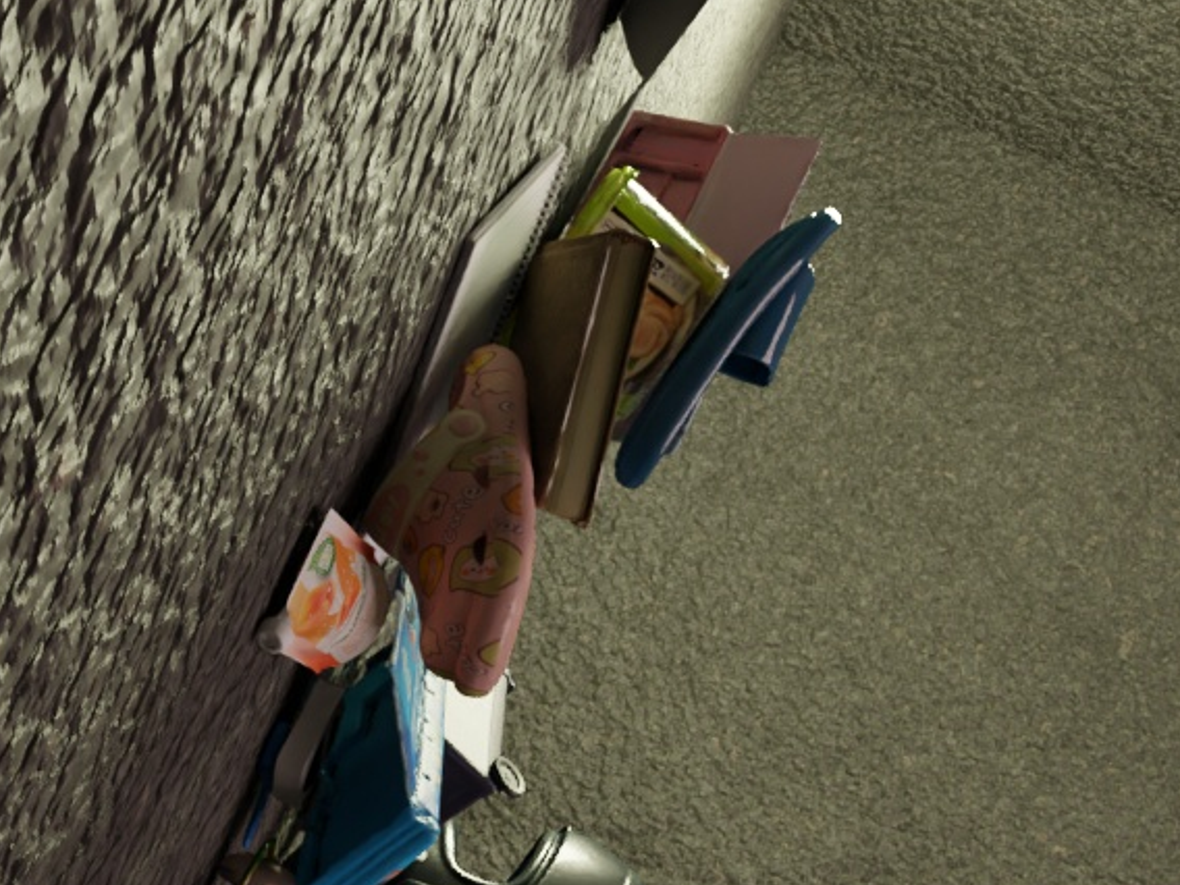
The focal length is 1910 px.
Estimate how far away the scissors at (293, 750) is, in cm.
110.2
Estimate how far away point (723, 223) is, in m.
1.28
